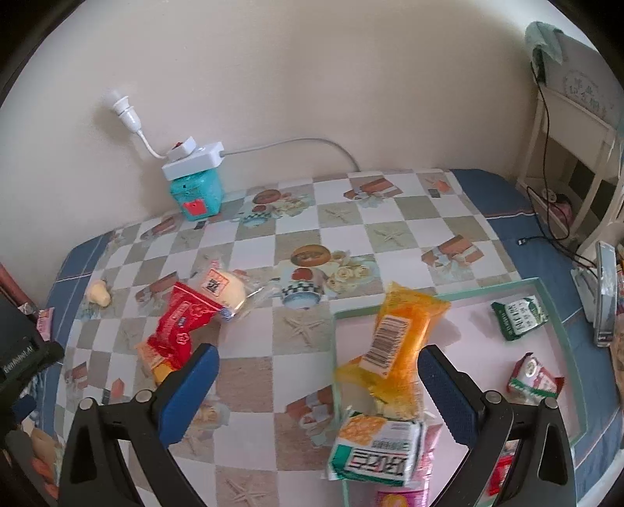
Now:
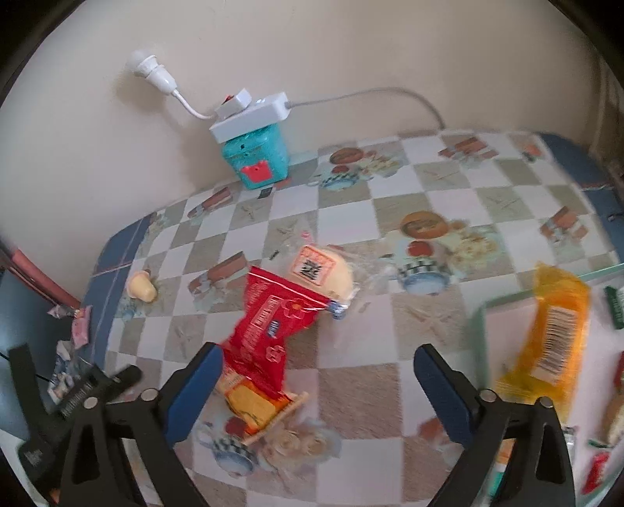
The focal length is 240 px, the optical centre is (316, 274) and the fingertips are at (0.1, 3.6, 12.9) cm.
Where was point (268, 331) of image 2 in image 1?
[178, 323]
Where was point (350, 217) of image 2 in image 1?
[255, 248]
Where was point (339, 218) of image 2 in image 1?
[247, 249]
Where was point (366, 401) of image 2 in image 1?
[248, 383]
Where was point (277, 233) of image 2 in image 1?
[203, 259]
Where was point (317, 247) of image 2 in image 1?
[220, 270]
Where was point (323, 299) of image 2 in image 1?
[218, 306]
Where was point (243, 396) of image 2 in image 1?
[162, 372]
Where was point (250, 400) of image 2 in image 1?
[167, 374]
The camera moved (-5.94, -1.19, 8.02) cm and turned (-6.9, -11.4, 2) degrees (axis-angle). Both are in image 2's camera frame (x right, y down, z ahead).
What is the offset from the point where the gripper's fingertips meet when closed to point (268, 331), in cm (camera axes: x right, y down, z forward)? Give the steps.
In image 1: (178, 323)
Lens distortion: too large to triangulate
Estimated depth ≈ 15.5 cm
Right of the camera ≈ -3.2 cm
Down from the camera ≈ 3.8 cm
Offset = (right, down, depth) − fingertips = (-3.2, 3.8, 15.5) − (0.1, 3.6, 12.9) = (-3.3, 0.2, 2.6) cm
Between the fingers? no
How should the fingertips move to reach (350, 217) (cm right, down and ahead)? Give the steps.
In image 1: (255, 248)
Lens distortion: small
With the camera's turn undone = (255, 248) rotated by (6.9, 11.4, -2) degrees = (302, 221)
Shift in x = 302 − 350 = -48 px
Pixels from centre = 302 − 316 = -14 px
Depth = (focal length × move right − pixels from centre × move ahead) / shift = (240 × (-5.94) − (-14) × 8.02) / (-48) = (-1425.6 − (-112.28)) / (-48) = -1313.32 / (-48) = 27.4 cm
Right of the camera ≈ 4.0 cm
Down from the camera ≈ -6.8 cm
Offset = (right, down, depth) − fingertips = (4.0, -6.8, 27.4) − (0.1, 3.6, 12.9) = (3.9, -10.4, 14.5) cm
Between the fingers? no
